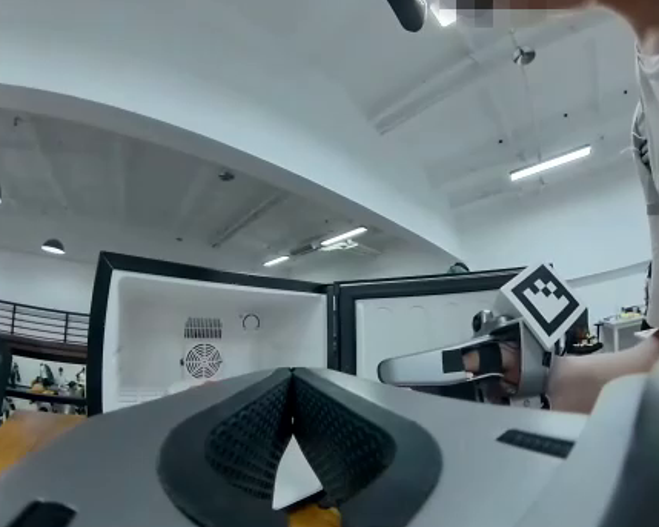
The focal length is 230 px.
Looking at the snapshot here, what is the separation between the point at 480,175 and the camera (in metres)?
3.57

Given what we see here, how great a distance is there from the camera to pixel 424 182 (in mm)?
3577

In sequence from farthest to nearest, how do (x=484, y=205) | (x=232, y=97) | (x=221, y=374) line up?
1. (x=484, y=205)
2. (x=232, y=97)
3. (x=221, y=374)

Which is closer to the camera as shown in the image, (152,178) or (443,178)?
(152,178)

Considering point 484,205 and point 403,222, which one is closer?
point 403,222

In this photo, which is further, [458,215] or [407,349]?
[458,215]

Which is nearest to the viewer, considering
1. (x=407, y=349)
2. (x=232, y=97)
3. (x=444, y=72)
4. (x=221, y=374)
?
(x=407, y=349)

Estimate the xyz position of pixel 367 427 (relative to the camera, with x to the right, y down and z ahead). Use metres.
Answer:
(0.014, 0.053, 0.067)

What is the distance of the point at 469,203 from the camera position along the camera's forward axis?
164.83 inches

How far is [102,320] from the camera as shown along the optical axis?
19.9 centimetres

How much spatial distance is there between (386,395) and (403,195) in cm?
310.0

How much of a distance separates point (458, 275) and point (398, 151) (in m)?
3.19

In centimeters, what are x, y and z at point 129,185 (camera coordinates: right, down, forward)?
(-281.4, -113.1, 247.1)

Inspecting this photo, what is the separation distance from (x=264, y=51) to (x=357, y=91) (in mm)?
1170

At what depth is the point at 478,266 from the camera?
4016 millimetres

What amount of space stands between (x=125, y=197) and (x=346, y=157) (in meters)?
3.34

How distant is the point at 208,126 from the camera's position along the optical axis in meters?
1.14

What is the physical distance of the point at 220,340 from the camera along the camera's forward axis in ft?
1.62

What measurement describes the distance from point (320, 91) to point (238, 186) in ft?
5.42

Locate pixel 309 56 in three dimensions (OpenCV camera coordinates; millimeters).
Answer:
(-130, -2141, 1901)

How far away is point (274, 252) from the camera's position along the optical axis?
5.14 meters

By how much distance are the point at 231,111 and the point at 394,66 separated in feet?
6.28

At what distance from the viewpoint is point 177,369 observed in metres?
0.41
